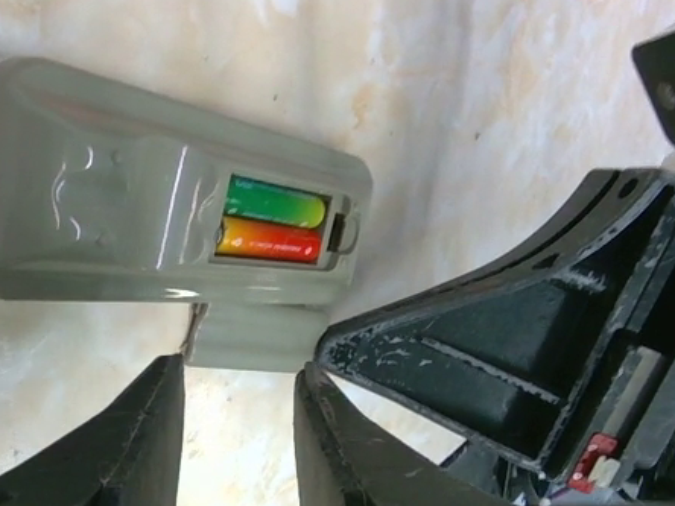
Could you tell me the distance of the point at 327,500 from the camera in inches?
3.49

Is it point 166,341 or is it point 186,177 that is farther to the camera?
point 166,341

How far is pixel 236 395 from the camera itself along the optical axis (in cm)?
21.8

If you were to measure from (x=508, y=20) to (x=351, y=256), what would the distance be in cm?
16.0

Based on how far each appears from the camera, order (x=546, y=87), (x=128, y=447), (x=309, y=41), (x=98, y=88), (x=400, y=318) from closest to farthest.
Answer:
(x=128, y=447) → (x=98, y=88) → (x=309, y=41) → (x=400, y=318) → (x=546, y=87)

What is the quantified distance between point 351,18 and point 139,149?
11.0 centimetres

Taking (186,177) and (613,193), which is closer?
(186,177)

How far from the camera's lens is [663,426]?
0.21m

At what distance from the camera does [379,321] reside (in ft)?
0.75

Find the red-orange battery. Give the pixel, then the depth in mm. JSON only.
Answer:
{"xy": [269, 243], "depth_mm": 182}

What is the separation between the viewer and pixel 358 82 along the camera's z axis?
0.23 m

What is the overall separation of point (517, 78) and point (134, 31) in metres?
0.23

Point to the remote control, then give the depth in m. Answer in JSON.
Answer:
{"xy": [113, 202], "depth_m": 0.134}

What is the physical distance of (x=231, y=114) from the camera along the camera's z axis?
0.612 ft

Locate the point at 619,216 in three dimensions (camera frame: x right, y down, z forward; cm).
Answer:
(8.4, -1.0, 21.4)

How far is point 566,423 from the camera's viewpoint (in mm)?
219

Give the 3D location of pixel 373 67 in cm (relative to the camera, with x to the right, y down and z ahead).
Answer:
(1.1, -6.4, 23.7)

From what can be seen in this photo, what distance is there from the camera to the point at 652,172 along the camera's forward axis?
0.22 m

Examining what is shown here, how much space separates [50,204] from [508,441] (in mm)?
168

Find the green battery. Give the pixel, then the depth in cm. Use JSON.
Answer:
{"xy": [277, 202], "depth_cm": 18.1}
